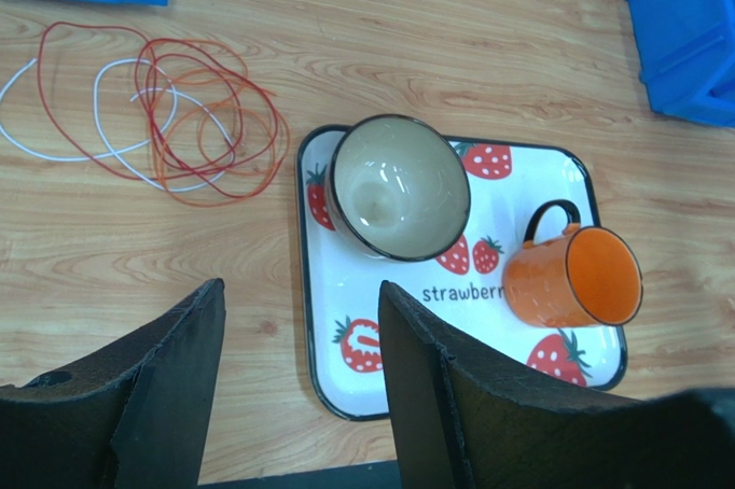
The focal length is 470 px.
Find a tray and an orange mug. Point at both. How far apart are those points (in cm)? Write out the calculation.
Tray: pixel (455, 287), depth ≈ 45.8 cm
Orange mug: pixel (595, 265), depth ≈ 44.9 cm
Difference across the image ≈ 13.6 cm
Depth difference = 45.8 - 44.9 = 0.9 cm
Distance = √(difference across the image² + depth difference²) = √(13.6² + 0.9²) = 13.6 cm
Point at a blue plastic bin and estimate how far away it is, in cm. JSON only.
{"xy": [694, 14], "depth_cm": 57.5}
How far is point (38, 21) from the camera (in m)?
0.40
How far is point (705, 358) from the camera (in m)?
0.55
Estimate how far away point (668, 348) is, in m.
0.53
